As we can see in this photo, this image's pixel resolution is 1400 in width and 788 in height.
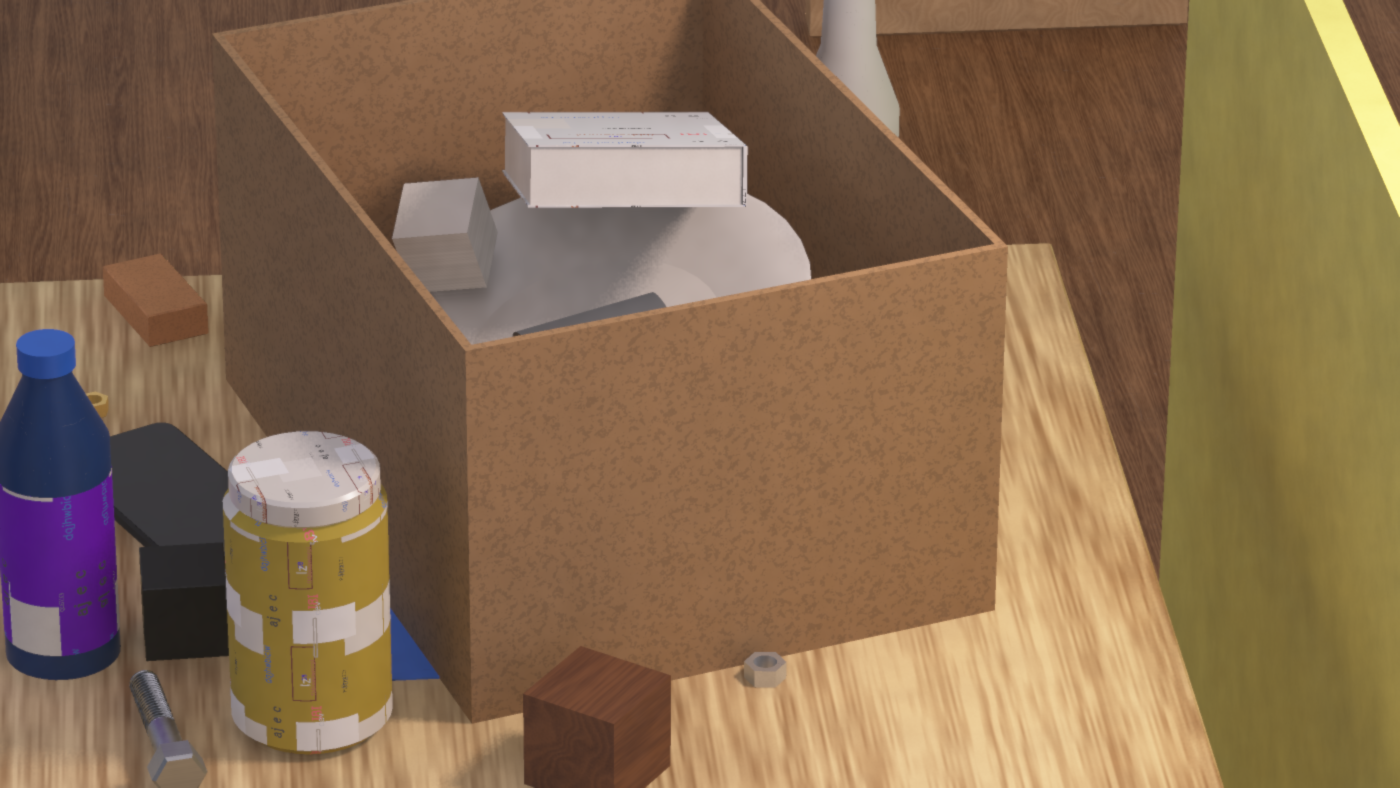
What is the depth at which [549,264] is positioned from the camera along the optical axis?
3.14m

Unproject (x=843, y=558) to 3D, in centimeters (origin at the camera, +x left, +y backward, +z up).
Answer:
(-7.6, -296.0, -8.7)

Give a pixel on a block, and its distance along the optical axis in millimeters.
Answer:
(446,233), 3085 millimeters

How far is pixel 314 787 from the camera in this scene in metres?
2.86

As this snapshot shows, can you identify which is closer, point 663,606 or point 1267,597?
point 663,606

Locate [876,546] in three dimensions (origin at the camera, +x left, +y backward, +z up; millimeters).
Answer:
(-93, -2965, -80)

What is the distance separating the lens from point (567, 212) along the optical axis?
3.15 metres

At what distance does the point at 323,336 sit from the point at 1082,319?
2.01m

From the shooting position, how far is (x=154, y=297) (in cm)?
328.0

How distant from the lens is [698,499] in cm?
290.6

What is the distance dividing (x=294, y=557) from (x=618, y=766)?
0.636 feet

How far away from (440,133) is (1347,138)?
0.58m

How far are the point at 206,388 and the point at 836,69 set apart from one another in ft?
1.33

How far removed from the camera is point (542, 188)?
299.0cm

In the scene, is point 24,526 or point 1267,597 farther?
point 1267,597

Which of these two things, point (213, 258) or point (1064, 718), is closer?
point (1064, 718)

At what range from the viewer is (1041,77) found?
5.40 m

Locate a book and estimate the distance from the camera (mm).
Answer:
(624,160), 2993 mm

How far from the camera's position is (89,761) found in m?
2.88
